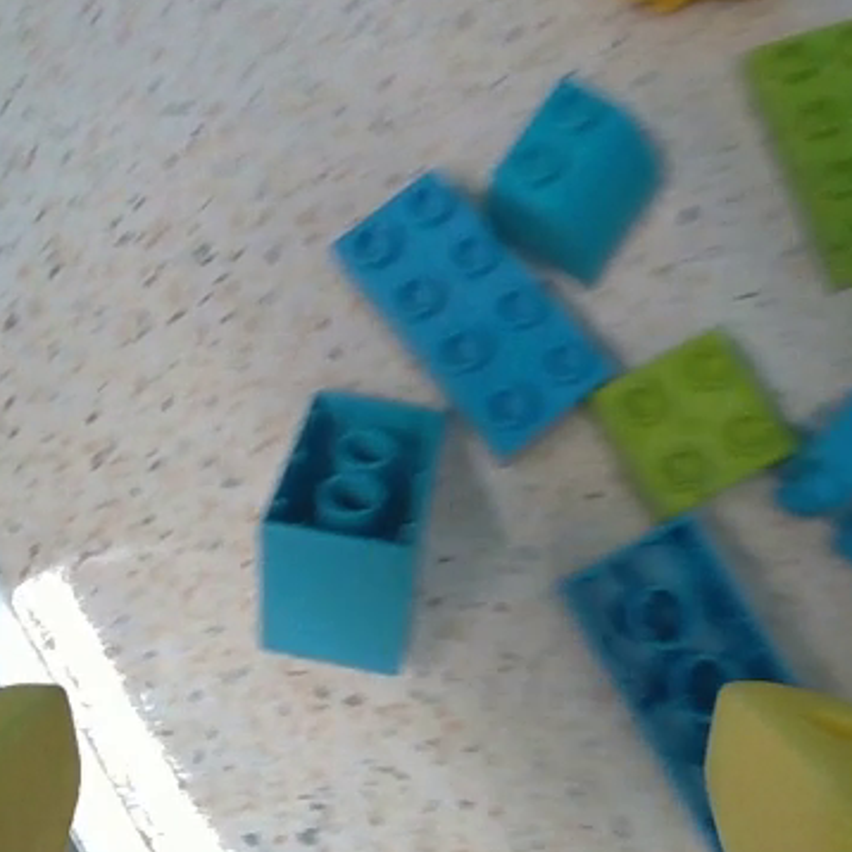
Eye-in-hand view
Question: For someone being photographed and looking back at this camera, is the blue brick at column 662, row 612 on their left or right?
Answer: Left

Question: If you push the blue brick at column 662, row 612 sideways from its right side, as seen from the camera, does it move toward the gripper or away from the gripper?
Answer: Toward the gripper

